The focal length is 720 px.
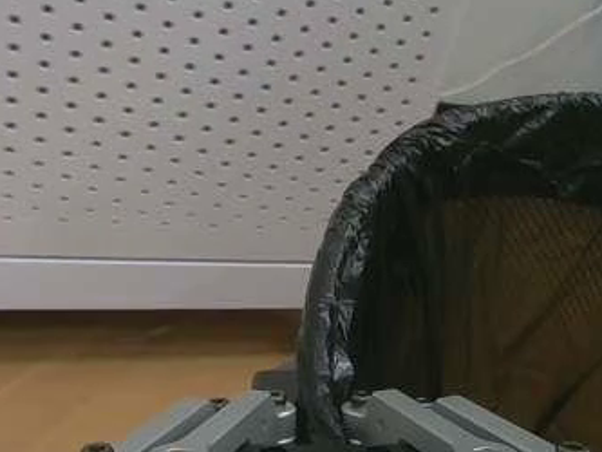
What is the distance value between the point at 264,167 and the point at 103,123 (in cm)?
11.0

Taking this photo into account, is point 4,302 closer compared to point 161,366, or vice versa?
point 4,302

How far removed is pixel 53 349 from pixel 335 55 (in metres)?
0.303

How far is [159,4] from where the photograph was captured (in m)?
0.401

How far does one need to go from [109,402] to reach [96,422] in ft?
0.065

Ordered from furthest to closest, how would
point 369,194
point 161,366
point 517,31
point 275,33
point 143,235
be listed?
1. point 517,31
2. point 161,366
3. point 143,235
4. point 275,33
5. point 369,194

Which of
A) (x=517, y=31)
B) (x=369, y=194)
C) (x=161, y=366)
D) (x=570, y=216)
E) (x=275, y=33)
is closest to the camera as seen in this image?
(x=369, y=194)

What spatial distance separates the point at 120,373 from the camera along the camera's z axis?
52.9 cm

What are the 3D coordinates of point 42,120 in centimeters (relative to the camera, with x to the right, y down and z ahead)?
(-15.4, -6.3, 41.6)

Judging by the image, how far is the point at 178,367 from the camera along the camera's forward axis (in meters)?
0.550

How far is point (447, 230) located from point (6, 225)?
306mm

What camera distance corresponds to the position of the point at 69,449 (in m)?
0.460

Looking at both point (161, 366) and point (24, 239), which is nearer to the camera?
point (24, 239)

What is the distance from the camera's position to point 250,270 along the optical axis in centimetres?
51.8

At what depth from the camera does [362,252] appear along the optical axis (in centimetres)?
19.6

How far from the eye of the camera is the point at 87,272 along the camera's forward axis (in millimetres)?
478

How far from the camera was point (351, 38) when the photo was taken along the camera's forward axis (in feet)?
1.471

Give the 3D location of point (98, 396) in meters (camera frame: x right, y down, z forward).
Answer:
(-0.145, 0.123, 0.505)

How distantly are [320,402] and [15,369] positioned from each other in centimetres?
40.5

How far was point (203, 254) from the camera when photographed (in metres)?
0.500

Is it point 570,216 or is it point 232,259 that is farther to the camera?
point 232,259

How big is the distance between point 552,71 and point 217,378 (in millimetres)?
843

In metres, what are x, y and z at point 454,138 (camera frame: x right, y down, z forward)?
(0.050, -0.029, 0.236)
